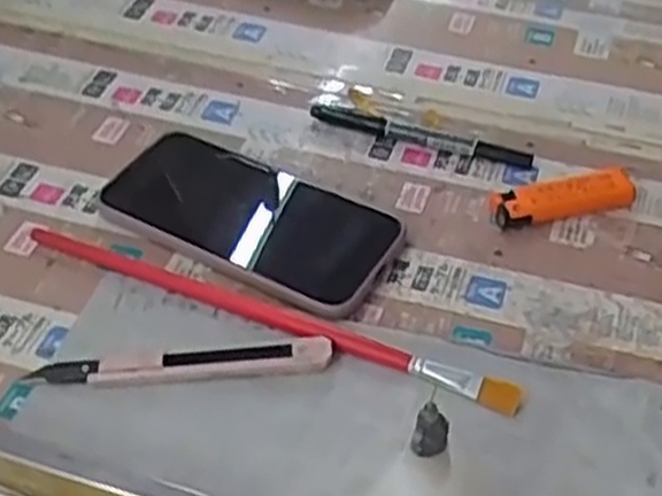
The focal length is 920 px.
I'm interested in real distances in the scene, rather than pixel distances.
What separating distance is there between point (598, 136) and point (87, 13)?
0.375 metres

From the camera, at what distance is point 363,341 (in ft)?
1.468

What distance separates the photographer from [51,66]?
632mm

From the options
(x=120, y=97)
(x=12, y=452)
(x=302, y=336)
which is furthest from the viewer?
(x=120, y=97)

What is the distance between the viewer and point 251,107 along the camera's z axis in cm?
59.8

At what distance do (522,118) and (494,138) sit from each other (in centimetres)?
2.5

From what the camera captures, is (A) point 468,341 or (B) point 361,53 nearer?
(A) point 468,341

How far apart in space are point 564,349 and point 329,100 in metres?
0.238

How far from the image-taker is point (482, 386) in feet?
1.400

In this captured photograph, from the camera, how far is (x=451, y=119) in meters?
0.584

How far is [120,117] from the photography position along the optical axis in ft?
1.934

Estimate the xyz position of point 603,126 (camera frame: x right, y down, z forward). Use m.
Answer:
(0.173, -0.077, 0.574)

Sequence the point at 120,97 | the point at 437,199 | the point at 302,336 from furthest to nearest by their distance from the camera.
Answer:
the point at 120,97 > the point at 437,199 > the point at 302,336

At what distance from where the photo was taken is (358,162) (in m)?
0.559

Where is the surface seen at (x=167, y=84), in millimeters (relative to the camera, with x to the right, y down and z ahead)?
(-108, -108, 619)

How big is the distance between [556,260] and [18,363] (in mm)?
280

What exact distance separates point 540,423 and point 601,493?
41 mm

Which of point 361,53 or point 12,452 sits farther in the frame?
point 361,53

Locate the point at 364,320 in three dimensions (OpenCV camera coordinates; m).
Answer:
(0.017, 0.037, 0.469)

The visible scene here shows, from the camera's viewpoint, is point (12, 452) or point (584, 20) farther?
point (584, 20)

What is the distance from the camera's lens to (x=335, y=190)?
1.756 ft

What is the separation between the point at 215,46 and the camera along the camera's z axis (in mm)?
641

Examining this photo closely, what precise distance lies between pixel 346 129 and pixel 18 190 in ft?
0.648
